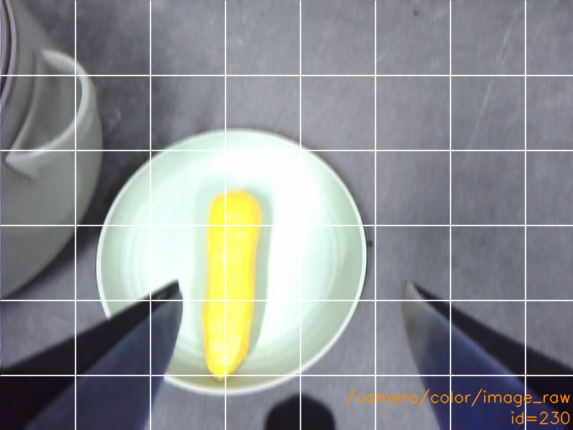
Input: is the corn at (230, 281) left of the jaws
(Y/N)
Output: Y.
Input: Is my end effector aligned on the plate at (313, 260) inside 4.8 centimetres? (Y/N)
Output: N.
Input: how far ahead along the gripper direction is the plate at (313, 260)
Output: 17.3 centimetres forward.
